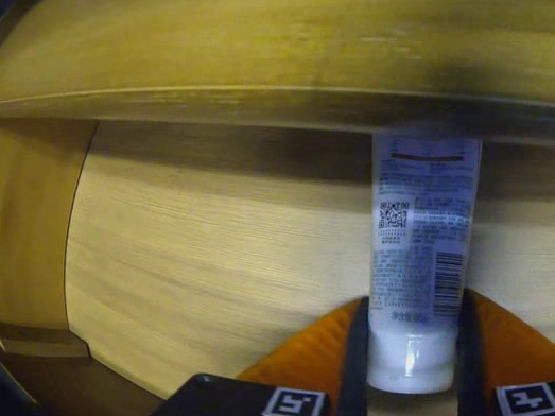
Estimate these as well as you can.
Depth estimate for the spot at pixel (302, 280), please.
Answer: 180 mm.
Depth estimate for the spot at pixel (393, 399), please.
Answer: 158 mm.
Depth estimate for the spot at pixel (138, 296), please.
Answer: 228 mm.
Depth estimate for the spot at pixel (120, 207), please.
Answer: 241 mm.
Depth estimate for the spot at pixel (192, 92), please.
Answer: 96 mm.
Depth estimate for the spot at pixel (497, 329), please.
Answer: 98 mm.
